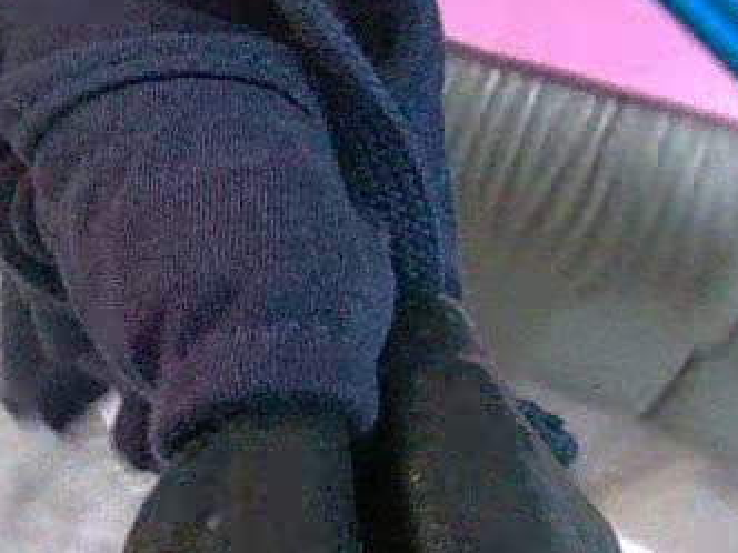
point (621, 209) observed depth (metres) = 0.685
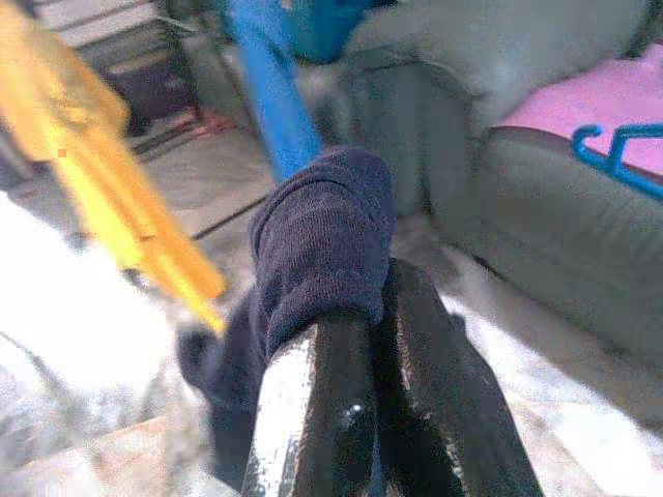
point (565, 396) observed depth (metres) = 0.811
